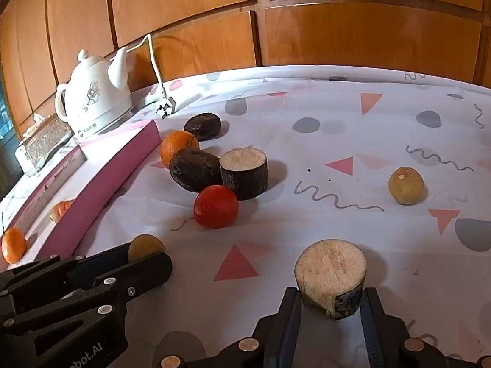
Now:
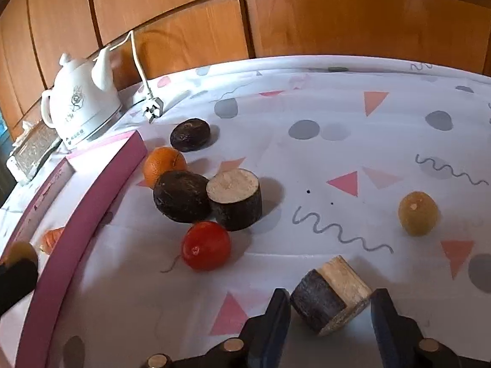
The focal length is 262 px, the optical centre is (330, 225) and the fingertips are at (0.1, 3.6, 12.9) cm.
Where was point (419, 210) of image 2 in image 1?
[406, 180]
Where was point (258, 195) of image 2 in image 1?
[264, 169]
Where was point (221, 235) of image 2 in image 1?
[230, 199]
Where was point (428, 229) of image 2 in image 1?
[416, 200]
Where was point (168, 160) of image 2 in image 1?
[184, 140]
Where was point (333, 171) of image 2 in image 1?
[331, 156]
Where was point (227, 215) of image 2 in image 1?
[236, 183]
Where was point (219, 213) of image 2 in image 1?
[229, 182]
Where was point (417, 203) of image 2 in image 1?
[404, 174]
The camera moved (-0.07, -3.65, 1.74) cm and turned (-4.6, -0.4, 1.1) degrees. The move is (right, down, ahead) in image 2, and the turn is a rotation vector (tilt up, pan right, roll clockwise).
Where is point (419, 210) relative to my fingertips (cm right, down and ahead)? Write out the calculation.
Same point in image 1: (406, 180)
Lens distortion: small
With the camera's turn undone = (406, 180) rotated by (4.6, 0.4, -1.1) degrees = (408, 156)
Disparity in y = 156 - 210 = -54 px
Pixels from centre = 156 - 225 = -69 px
Depth = (focal length × move down - pixels from centre × move ahead) / disparity = (262 × (-3.65) - (-69) × 1.74) / (-54) = (-956.3 - (-120.06)) / (-54) = -836.24 / (-54) = 15.5 cm
Right of the camera ≈ 5.6 cm
Down from the camera ≈ -0.9 cm
From the fingertips = (right, down, depth) - fingertips = (5.6, -0.9, 15.5) - (0.1, 3.6, 12.9) = (5.5, -4.5, 2.6) cm
If I closed now, would that point be between the fingertips? no
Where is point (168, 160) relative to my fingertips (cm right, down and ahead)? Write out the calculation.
Same point in image 1: (184, 140)
Lens distortion: too large to triangulate
Depth by eye ≈ 17.3 cm
Right of the camera ≈ -12.7 cm
Down from the camera ≈ -5.2 cm
From the fingertips = (right, down, depth) - fingertips = (-12.7, -5.2, 17.3) - (0.1, 3.6, 12.9) = (-12.8, -8.8, 4.4) cm
If I closed now, would that point be between the fingertips? no
